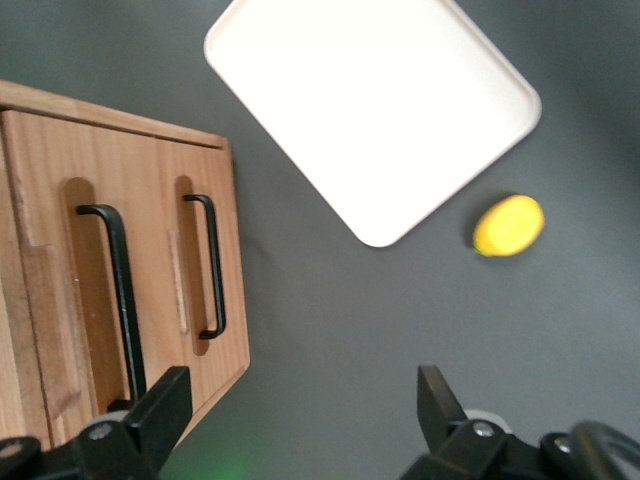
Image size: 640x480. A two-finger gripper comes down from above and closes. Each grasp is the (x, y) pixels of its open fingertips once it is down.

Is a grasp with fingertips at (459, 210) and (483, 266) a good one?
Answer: No

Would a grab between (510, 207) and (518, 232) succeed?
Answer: No

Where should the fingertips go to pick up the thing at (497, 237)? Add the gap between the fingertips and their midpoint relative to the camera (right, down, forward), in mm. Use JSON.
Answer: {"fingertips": [[486, 200], [521, 251]], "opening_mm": 76, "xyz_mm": [220, -18, 470]}

